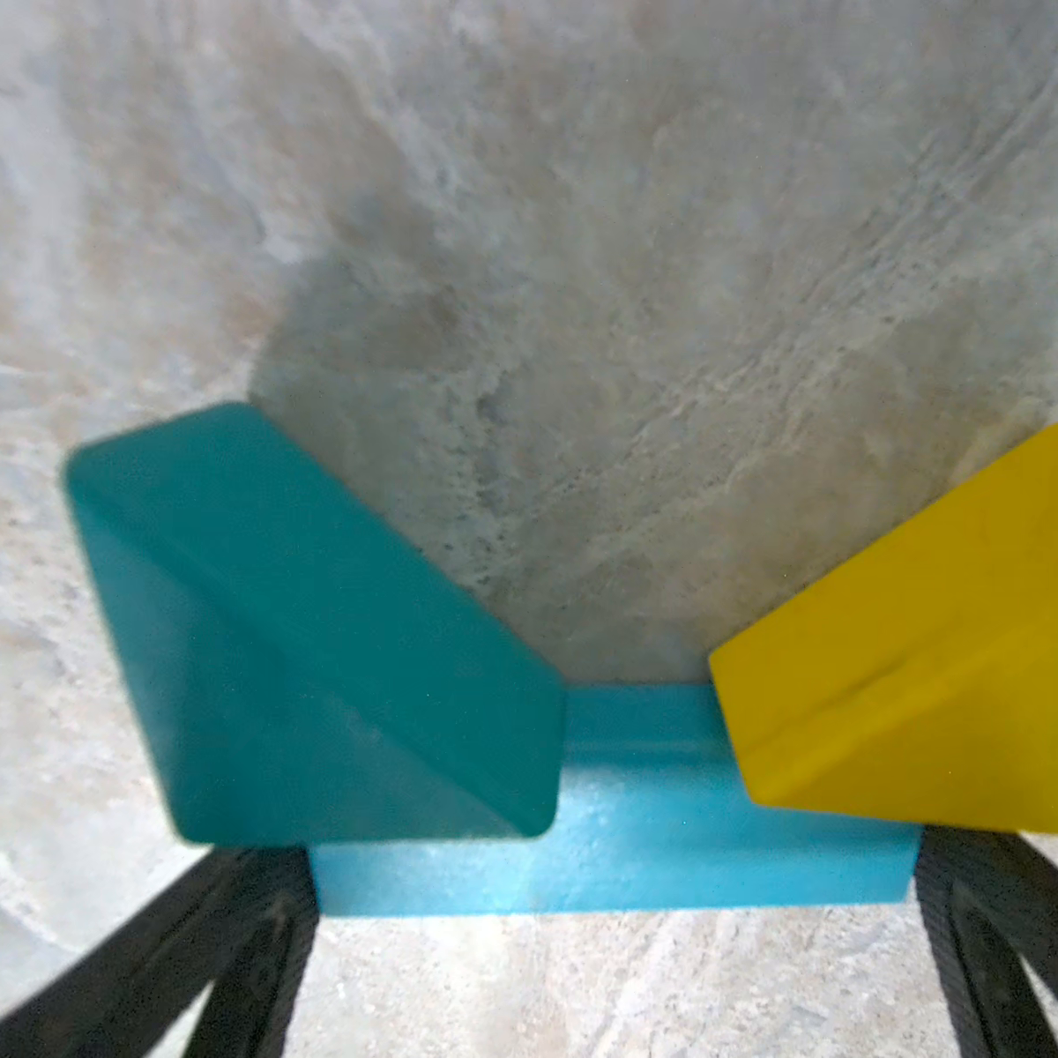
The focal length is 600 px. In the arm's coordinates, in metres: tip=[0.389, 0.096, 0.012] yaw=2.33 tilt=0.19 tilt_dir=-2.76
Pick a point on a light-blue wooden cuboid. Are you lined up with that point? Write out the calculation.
Light-blue wooden cuboid: at (666, 779)
Where the gripper would land: (613, 862)
Error right in the picture ~ 0.007 m
Error up in the picture ~ 0.021 m
Picture right, in the arm's axes = (cos(yaw), sin(yaw)) = (cos(2.33), sin(2.33)) = (-0.688, 0.725)
Picture up, in the arm's axes = (-sin(yaw), cos(yaw)) = (-0.725, -0.688)
Move = error right * picture right + error up * picture up = 0.007 * (-0.688, 0.725) + 0.021 * (-0.725, -0.688) = (-0.020, -0.009) m
Target = tip + move = (0.389, 0.096) + (-0.020, -0.009) = (0.369, 0.087) m
Length of the move = sqrt((-0.020)**2 + (-0.009)**2) = 0.022 m
Lined up (within 0.02 m)? 0.022 >= 0.02, so no
